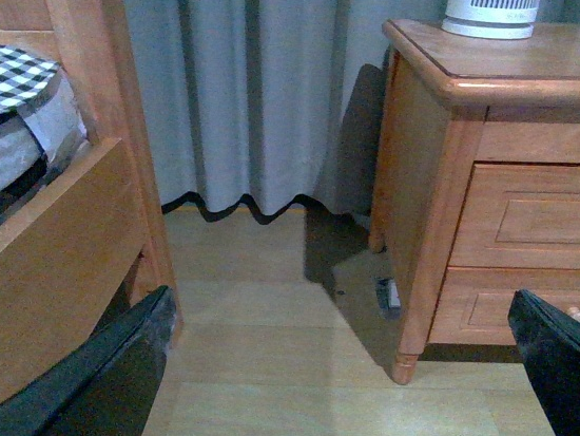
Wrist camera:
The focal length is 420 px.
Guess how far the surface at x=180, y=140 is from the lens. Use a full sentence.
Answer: The range from the camera to the surface at x=180, y=140 is 1.002 m.
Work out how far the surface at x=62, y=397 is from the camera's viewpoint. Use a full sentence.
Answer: The depth of the surface at x=62, y=397 is 0.066 m.
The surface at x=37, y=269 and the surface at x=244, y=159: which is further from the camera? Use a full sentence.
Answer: Ranking the surface at x=37, y=269 and the surface at x=244, y=159 by depth, the farther comes out as the surface at x=244, y=159.
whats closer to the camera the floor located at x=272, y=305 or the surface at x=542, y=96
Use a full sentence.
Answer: Between the floor located at x=272, y=305 and the surface at x=542, y=96, the lens is nearest to the surface at x=542, y=96.
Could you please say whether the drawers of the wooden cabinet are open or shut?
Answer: They are shut
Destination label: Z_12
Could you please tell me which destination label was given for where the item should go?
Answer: Z_12
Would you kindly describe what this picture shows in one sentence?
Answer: A room with a pale floor, a wooden cabinet with drawers on the right, a wooden bed-like frame on the left, and a blue-grey curtain at the back, with dark gripper fingers at the lower edges.
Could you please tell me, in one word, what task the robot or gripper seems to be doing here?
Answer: Unclear
